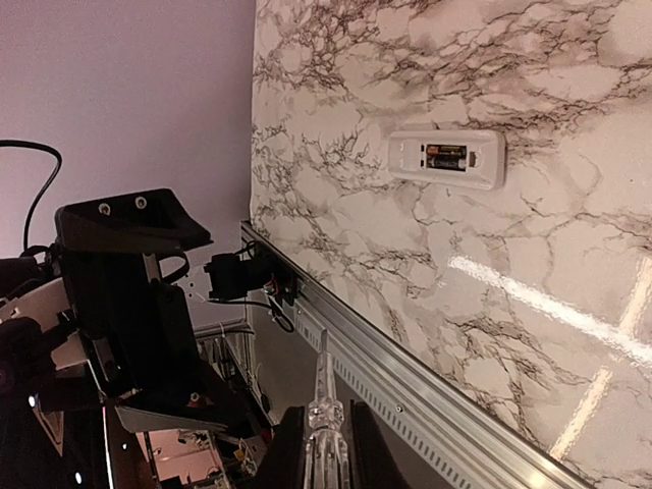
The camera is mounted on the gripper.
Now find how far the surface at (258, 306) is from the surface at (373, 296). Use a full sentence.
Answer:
Measured in 3D, the distance from the surface at (373, 296) to the surface at (258, 306) is 47.5 cm.
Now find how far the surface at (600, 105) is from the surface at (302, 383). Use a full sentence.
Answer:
Measured in 3D, the distance from the surface at (302, 383) to the surface at (600, 105) is 67.3 cm.
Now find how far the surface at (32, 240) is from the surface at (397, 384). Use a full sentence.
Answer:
Measured in 3D, the distance from the surface at (397, 384) to the surface at (32, 240) is 78.8 cm.
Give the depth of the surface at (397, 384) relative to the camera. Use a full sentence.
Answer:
In this image, the depth of the surface at (397, 384) is roughly 41.0 cm.
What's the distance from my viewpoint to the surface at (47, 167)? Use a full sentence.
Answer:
From the lens, the surface at (47, 167) is about 58.8 cm away.
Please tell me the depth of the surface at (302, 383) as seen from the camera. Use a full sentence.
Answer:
The surface at (302, 383) lies at roughly 67.8 cm from the camera.
